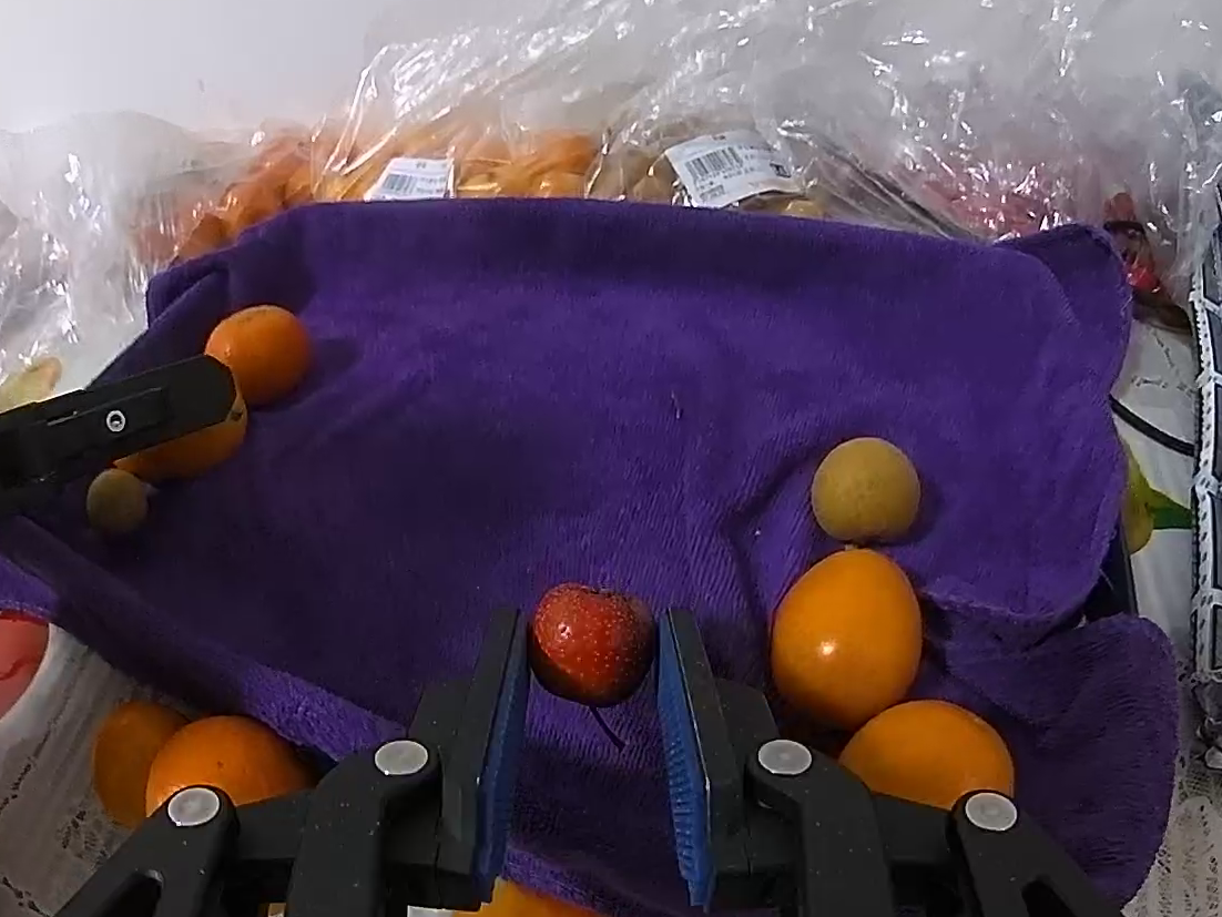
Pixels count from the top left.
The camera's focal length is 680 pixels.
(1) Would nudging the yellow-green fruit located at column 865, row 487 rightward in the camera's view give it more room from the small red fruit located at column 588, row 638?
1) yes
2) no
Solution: 1
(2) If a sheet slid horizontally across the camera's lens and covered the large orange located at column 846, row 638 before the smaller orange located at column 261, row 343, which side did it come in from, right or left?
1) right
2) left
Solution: 1
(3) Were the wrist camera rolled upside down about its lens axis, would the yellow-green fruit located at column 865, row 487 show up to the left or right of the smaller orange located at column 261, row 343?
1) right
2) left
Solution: 2
